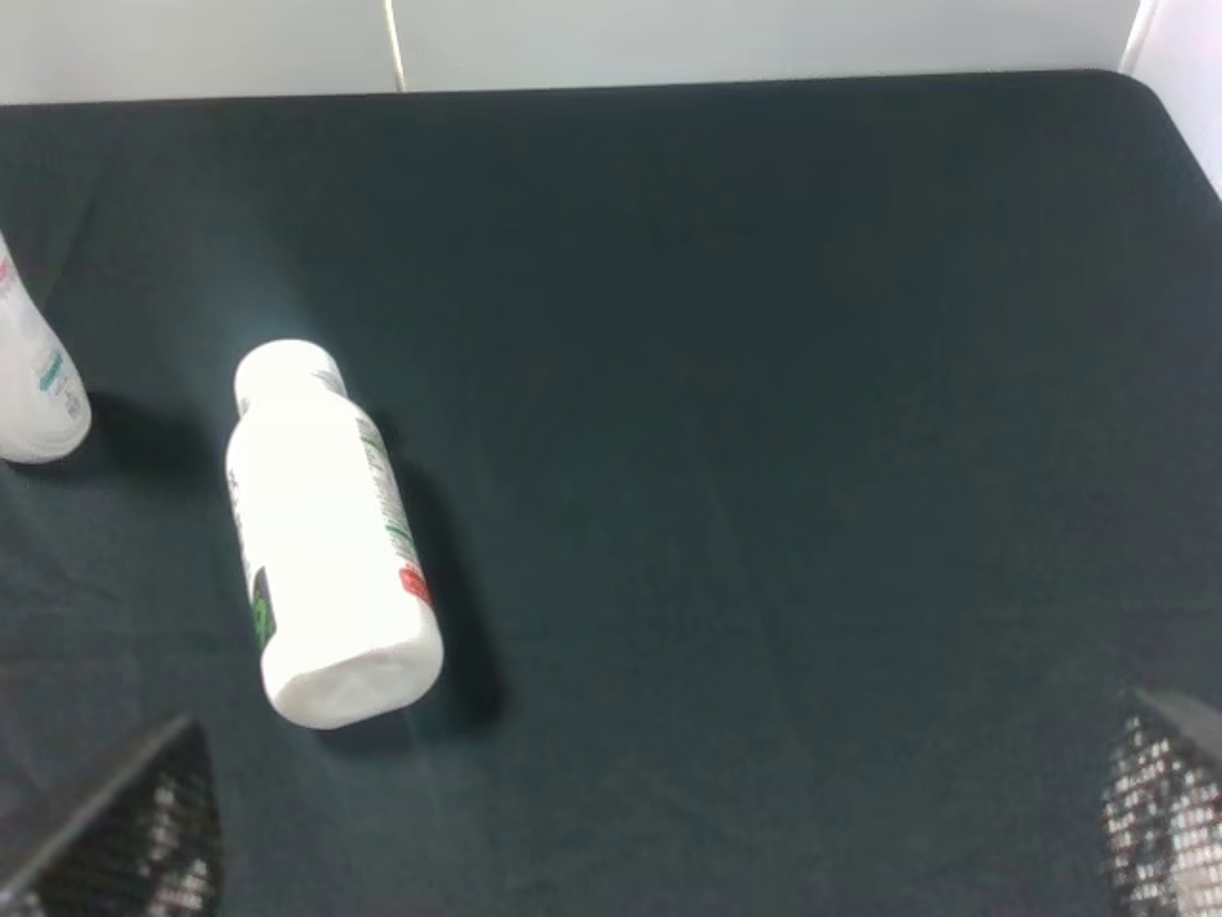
> Does the bottle located at (346, 625) measure wider than 10 centimeters across?
no
> What depth would a depth sensor at the camera report for the bottle located at (346, 625)?
37.0 centimeters
